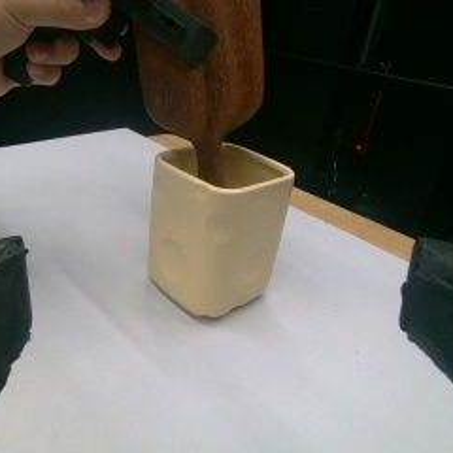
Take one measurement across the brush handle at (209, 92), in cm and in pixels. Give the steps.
Physical size ≈ 8.4 cm
Edges: (142, 92), (263, 92)
Size in pixels = 263 − 142 = 121 px
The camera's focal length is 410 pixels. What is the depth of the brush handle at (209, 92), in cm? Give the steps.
Distance from the camera = focal length × physical size ÷ size in pixels = 410 × 8.4 ÷ 121 = 28.5 cm
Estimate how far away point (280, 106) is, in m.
1.66
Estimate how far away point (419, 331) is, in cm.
8.4
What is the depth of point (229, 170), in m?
0.34
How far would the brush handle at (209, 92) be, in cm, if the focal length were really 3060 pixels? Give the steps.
Distance from the camera = focal length × physical size ÷ size in pixels = 3060 × 8.4 ÷ 121 = 212.4 cm
